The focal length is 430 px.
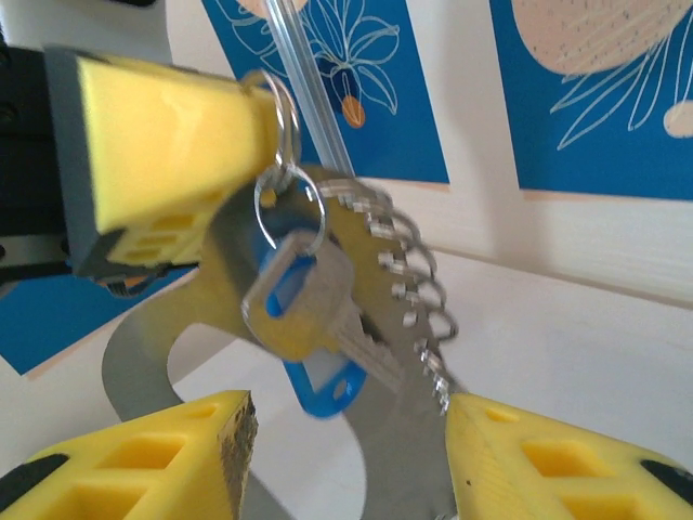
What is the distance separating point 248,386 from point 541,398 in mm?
402

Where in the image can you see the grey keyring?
(206, 293)

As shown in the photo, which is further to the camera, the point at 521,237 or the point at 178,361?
the point at 178,361

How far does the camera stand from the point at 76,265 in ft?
0.350

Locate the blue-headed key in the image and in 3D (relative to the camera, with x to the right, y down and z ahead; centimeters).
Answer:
[309,314], at (-0.7, 1.1, 8.5)

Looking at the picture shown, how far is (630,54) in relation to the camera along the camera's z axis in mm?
411

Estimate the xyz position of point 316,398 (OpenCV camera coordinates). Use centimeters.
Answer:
(-0.6, 3.0, 9.2)

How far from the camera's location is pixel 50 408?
656mm

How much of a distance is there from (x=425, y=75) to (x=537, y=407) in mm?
461

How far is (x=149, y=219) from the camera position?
0.284 ft

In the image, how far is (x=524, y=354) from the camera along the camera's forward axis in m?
0.510

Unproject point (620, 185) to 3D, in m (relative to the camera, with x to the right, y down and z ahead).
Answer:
(0.318, -0.085, 0.485)

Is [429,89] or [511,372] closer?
[511,372]

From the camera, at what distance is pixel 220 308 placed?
8.7cm

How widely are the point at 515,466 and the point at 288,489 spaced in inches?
18.28

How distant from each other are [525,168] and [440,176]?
15.6 centimetres

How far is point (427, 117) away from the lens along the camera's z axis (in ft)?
2.131

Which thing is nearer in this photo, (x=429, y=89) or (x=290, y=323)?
(x=290, y=323)

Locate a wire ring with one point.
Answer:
[284,132]

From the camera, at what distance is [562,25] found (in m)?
0.442
